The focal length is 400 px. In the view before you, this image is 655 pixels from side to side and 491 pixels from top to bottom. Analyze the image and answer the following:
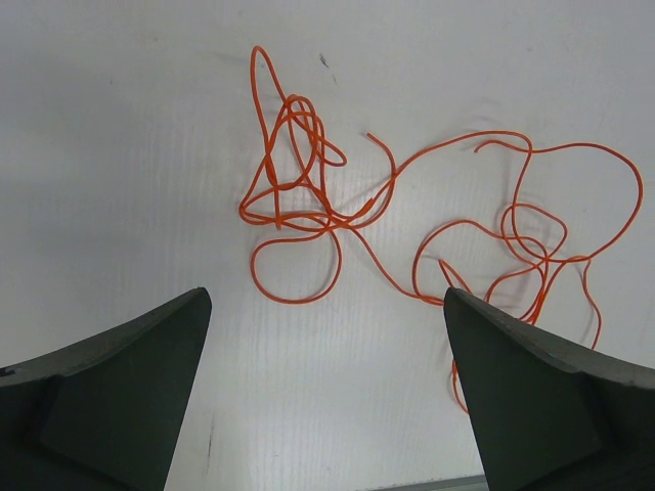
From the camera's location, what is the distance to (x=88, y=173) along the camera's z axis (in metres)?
0.197

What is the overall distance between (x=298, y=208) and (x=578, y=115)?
0.669 feet

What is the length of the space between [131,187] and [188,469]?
0.555ft

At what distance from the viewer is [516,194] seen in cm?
26.4

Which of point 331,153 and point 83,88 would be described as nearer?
point 83,88

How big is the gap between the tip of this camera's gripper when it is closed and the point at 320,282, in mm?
92

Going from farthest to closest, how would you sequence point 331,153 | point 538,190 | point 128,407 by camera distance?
point 538,190
point 331,153
point 128,407

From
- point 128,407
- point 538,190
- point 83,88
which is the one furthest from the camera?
point 538,190

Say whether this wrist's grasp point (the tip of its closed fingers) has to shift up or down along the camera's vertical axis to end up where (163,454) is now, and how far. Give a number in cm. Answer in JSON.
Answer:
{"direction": "down", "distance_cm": 3.9}

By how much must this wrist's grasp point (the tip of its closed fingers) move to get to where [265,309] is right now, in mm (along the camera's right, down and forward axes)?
(-27, 16, 86)

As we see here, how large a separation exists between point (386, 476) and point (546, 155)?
0.248 metres

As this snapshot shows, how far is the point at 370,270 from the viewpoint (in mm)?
248

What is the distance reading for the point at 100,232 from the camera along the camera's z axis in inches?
8.03

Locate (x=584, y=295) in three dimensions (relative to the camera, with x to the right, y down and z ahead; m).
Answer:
(0.206, 0.032, 0.300)

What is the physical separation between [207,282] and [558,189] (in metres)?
0.241

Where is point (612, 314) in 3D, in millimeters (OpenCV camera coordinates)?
(237, 49, 312)

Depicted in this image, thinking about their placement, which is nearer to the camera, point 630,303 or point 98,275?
point 98,275

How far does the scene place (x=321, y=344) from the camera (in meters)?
0.249

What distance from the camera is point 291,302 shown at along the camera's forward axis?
238 millimetres

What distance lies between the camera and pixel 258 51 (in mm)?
206

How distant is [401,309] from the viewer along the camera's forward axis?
259 millimetres

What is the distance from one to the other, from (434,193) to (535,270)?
103 mm

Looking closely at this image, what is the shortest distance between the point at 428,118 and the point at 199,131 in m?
0.131

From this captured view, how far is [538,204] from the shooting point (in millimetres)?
272

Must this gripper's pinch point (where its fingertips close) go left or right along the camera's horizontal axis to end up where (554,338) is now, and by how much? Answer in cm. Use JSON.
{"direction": "right", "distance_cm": 5.9}

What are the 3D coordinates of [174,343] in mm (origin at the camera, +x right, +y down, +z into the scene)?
(-41, 27, 119)

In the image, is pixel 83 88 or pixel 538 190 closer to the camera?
pixel 83 88
